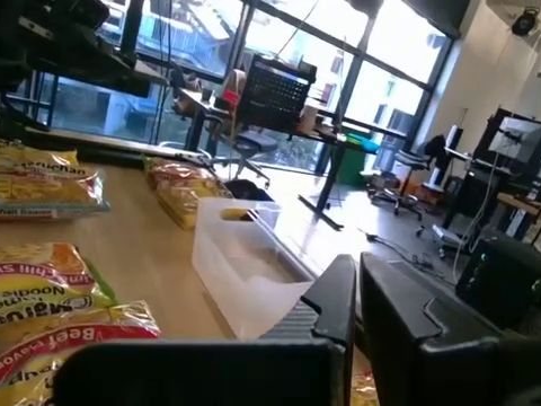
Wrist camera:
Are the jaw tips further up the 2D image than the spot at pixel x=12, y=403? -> yes
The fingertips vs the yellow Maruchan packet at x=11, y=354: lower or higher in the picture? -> higher
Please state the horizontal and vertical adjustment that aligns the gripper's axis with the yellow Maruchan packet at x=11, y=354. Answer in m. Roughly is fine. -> left 0.20 and down 0.11
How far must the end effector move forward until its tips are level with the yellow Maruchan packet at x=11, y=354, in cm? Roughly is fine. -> 8
